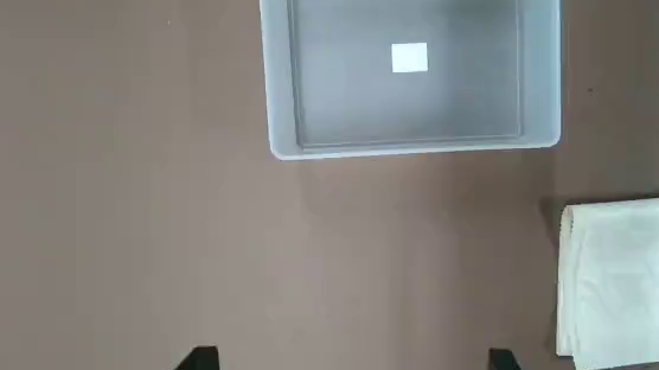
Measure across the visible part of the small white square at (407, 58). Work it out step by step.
Actual size: about 4.6 cm
Opposite edges: (391, 58), (427, 58)
Apparent size = 427 - 391 = 36 px
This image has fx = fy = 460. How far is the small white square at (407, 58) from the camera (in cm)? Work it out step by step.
Depth = focal length * actual size / apparent size = 460 * 4.6 / 36 = 58.8 cm
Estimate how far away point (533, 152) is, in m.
0.61
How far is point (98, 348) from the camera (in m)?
0.64
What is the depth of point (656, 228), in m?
0.60
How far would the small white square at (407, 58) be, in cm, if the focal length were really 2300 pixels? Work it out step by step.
Depth = focal length * actual size / apparent size = 2300 * 4.6 / 36 = 293.9 cm
